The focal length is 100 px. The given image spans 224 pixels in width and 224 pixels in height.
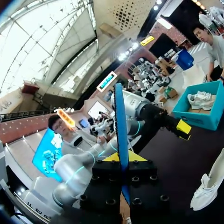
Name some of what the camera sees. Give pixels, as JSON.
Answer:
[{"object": "edge-on insole", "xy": [121, 135]}]

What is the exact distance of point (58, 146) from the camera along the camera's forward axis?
127.2cm

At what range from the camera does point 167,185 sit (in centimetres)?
37.7

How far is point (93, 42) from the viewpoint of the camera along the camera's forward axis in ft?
17.039

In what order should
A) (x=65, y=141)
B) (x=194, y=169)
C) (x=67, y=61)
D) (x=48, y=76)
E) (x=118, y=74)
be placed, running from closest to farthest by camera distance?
(x=194, y=169), (x=65, y=141), (x=48, y=76), (x=67, y=61), (x=118, y=74)

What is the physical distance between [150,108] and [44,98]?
20.833ft

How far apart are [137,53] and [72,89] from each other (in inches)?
217.53

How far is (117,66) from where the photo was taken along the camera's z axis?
23.021 ft

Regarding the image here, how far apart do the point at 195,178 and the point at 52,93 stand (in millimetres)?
6885

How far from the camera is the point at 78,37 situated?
4.112 meters

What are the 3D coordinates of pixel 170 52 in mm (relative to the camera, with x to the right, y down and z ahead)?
(3688, -4053, 4807)

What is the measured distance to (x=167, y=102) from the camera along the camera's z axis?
9.167 ft

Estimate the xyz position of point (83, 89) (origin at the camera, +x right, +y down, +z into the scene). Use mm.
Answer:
(-2343, -1806, 7713)

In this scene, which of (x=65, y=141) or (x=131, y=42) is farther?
(x=131, y=42)

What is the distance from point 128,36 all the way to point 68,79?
5.102m

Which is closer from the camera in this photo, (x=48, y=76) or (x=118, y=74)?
(x=48, y=76)

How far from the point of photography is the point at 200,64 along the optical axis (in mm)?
2190

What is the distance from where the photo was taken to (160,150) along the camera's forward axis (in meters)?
0.675
